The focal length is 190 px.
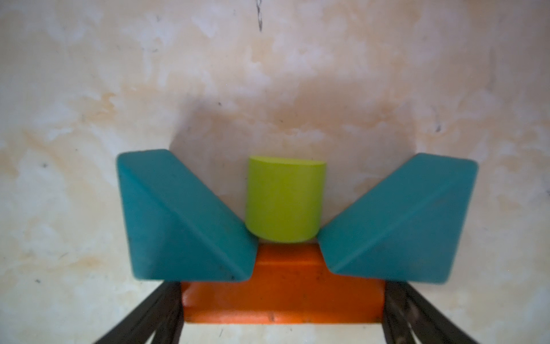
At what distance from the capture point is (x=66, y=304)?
0.333 feet

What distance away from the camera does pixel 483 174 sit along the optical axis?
9.3 centimetres

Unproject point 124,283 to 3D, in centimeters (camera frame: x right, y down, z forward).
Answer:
(-7.8, 5.5, 10.0)

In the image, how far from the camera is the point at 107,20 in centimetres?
8.4

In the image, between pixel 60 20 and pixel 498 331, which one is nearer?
pixel 60 20

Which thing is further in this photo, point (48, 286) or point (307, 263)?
point (48, 286)

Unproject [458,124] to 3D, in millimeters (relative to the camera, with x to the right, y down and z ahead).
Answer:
(86, -20, 90)

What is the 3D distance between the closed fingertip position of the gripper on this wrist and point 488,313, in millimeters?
116

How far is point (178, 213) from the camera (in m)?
0.064

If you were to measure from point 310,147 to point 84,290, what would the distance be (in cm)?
13.5

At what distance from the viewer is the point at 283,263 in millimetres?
79

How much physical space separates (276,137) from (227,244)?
0.048 metres

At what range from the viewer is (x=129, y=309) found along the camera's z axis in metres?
0.102

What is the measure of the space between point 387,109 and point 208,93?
0.270 ft

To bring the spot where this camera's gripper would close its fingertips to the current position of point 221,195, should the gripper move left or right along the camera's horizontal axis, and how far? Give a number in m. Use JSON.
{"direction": "left", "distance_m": 0.026}

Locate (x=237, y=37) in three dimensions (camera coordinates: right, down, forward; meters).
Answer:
(-0.016, -0.055, 0.085)

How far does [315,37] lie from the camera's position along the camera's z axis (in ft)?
0.279

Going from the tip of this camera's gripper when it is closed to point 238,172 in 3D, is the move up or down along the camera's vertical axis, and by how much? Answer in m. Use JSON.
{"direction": "up", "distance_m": 0.050}

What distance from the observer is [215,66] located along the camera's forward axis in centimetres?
8.6

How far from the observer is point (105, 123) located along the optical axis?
9.0cm

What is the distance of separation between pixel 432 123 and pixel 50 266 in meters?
0.200

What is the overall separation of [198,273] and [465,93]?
133mm

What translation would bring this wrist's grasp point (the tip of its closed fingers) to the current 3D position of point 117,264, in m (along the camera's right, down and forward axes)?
(-0.081, -0.006, 0.004)

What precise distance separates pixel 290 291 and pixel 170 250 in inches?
1.94
